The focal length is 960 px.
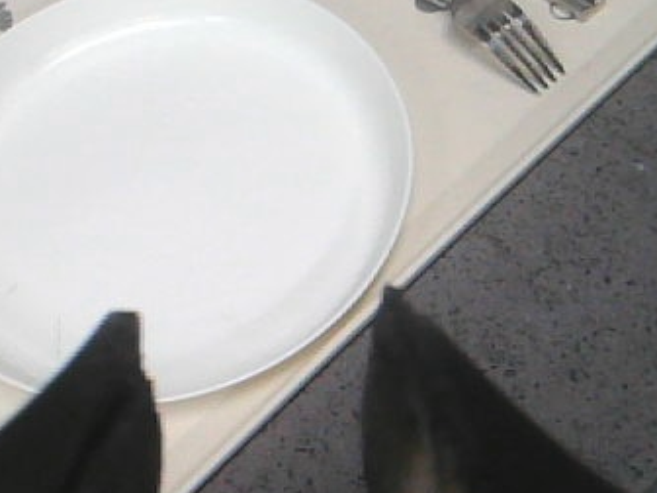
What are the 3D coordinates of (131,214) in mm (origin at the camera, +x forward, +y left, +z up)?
(349, 72, 12)

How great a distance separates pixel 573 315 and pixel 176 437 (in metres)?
0.135

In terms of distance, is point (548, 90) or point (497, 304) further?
point (548, 90)

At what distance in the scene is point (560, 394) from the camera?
0.312 metres

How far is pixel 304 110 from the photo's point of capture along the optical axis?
1.205 ft

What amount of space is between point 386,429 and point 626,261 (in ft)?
0.795

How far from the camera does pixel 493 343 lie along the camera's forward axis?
12.68 inches

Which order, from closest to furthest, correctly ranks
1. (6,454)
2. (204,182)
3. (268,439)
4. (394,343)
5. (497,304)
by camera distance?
1. (6,454)
2. (394,343)
3. (268,439)
4. (497,304)
5. (204,182)

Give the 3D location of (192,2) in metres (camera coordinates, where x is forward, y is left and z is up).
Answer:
(0.389, 0.056, 0.101)

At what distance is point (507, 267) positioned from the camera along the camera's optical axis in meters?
0.335

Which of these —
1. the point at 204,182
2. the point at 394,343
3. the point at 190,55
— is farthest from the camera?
the point at 190,55

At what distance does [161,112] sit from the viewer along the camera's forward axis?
0.371 metres

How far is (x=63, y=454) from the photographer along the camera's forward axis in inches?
3.28

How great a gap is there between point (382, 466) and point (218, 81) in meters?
0.285

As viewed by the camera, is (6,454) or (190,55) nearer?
(6,454)

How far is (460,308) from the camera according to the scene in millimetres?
329

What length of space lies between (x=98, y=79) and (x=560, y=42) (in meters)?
0.185

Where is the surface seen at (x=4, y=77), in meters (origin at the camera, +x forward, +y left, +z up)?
(0.372, 0.129, 0.067)

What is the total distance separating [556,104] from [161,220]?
0.506 ft

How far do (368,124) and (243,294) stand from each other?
81mm

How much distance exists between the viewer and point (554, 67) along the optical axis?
37.2 cm

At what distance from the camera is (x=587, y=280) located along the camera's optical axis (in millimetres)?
331

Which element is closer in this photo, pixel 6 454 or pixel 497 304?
pixel 6 454
